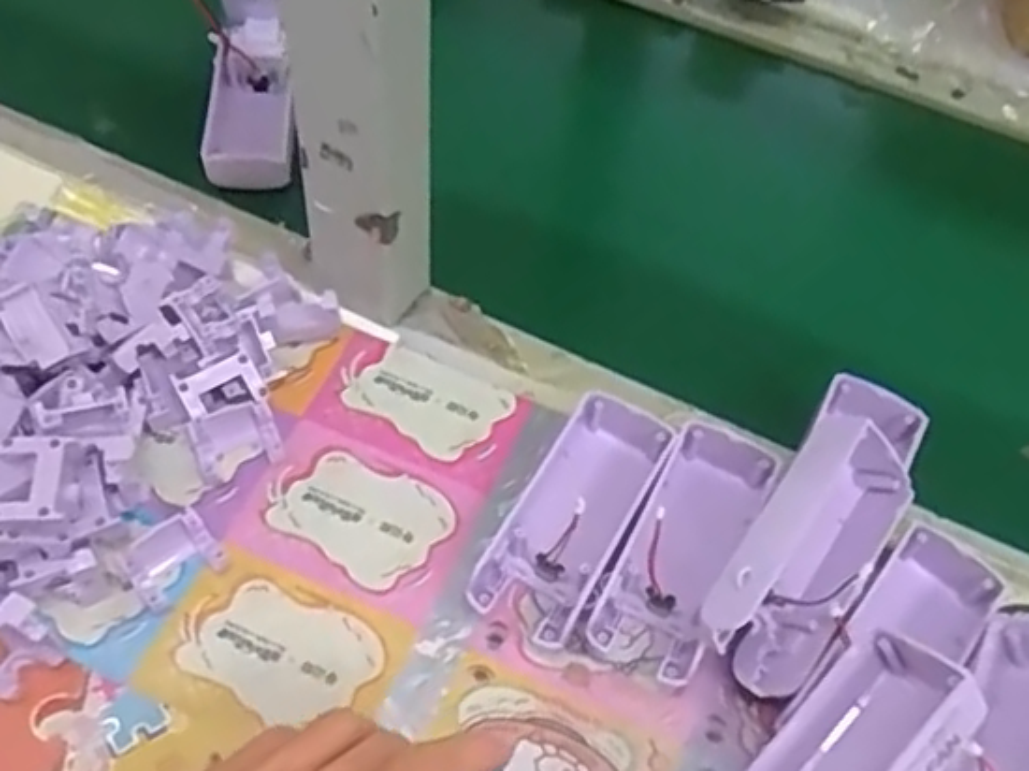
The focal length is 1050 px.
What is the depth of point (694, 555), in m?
0.422
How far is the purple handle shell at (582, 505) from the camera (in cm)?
43.6
